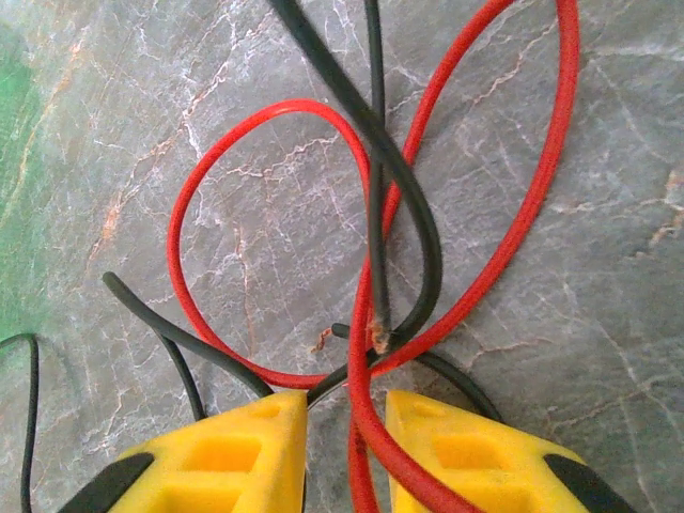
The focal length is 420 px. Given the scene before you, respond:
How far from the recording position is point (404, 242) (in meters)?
0.100

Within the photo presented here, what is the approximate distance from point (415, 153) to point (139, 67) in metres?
0.141

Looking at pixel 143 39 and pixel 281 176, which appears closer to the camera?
pixel 281 176

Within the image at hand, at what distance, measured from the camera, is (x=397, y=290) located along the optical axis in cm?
10.0

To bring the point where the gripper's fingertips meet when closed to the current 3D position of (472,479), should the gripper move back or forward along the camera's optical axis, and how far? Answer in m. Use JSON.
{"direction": "back", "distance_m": 0.035}

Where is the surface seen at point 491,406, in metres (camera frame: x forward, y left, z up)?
(0.085, -0.030, -0.032)

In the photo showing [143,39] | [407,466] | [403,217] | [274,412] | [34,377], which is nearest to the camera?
[407,466]

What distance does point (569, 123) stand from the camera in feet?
0.269

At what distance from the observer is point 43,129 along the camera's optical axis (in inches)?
9.05

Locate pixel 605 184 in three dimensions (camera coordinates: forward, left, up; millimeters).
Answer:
(78, -49, 13)

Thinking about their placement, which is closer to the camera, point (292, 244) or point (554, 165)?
point (554, 165)

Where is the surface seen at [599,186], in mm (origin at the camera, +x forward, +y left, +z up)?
(78, -48, 13)

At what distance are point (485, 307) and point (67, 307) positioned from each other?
0.195 metres

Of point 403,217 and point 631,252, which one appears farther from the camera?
point 403,217

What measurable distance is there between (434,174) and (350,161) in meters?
0.025

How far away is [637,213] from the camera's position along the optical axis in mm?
75

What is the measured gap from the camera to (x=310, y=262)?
116mm

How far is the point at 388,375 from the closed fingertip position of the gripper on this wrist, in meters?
0.013

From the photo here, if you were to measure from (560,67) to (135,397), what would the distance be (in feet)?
0.565

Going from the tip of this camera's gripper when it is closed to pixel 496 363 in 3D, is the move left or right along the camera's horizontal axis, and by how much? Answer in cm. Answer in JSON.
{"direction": "right", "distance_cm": 3.1}

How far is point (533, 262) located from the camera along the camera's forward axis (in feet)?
0.275

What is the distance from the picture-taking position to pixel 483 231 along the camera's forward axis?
9.0cm

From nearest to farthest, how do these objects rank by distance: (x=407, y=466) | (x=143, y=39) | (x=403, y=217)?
(x=407, y=466)
(x=403, y=217)
(x=143, y=39)

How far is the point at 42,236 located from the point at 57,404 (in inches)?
3.44

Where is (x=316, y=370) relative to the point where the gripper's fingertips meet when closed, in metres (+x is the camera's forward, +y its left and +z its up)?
(0.019, 0.008, 0.004)

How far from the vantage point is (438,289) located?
82 mm

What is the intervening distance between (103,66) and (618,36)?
0.209 metres
